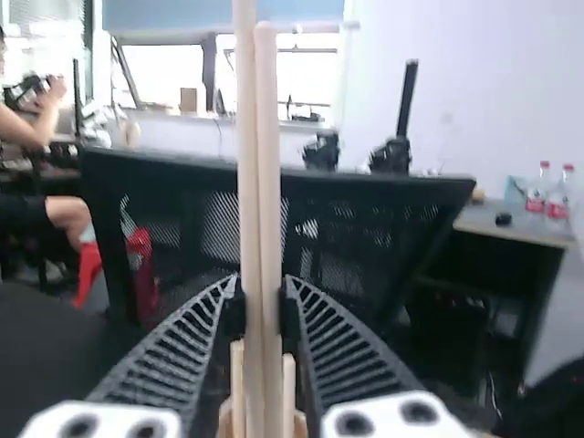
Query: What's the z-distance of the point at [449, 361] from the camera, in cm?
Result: The camera is 163.4 cm from the point at [449, 361].
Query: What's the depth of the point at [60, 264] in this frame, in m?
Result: Around 1.984 m.
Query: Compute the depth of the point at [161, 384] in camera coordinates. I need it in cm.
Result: Roughly 8.4 cm from the viewpoint.
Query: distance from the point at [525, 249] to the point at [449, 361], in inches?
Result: The distance is about 20.9 in.
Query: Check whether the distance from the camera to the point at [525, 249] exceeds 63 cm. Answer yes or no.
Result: yes
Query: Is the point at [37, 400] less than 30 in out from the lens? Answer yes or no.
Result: yes
